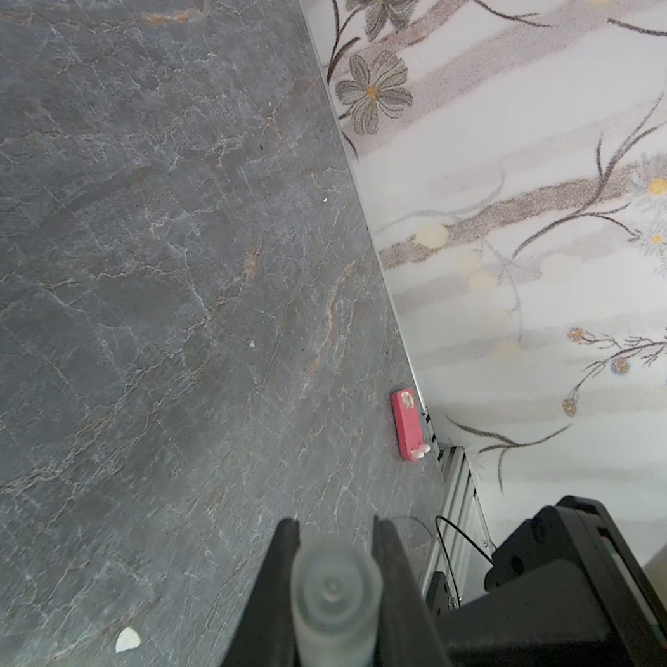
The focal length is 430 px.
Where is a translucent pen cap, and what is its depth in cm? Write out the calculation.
Pixel: (334, 584)
Endpoints: (291, 608), (379, 608)
Span in pixels = 379 - 291 = 88 px
Real span ~ 1.5 cm
Distance from the camera = focal length * real span / span in pixels = 430 * 1.5 / 88 = 7.3 cm
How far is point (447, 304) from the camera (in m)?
0.623
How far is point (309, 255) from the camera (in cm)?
40.1
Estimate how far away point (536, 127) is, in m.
0.521
